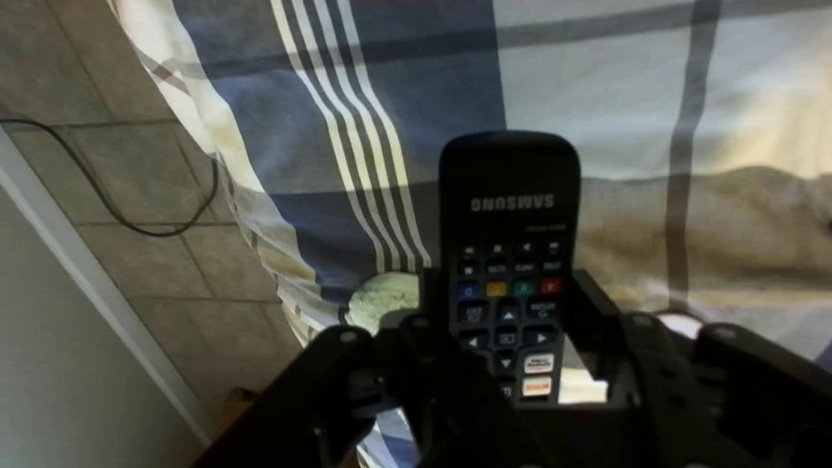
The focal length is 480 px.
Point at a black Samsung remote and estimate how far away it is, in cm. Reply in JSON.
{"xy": [509, 171], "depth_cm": 13.4}
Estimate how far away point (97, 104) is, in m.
1.171
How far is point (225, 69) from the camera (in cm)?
23.8
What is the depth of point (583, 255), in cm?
27.0
